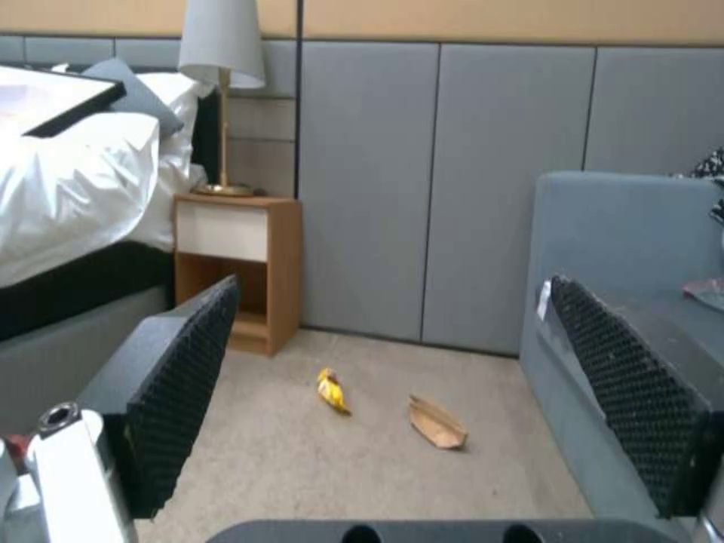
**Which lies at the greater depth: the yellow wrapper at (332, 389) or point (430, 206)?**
point (430, 206)

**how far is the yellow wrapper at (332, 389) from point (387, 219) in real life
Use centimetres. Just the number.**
60.8

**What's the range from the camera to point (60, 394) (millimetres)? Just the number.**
900

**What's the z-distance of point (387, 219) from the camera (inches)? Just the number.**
56.7

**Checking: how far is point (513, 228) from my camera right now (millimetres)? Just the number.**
1359

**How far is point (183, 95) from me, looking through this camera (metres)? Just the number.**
1.341

